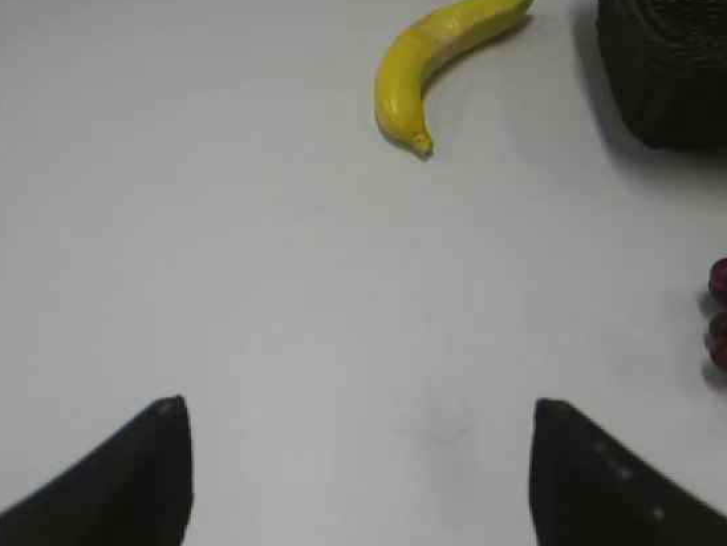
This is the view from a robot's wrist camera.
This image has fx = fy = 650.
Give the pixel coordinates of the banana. (439, 55)
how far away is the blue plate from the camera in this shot No blue plate visible.
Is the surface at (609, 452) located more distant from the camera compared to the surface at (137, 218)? No.
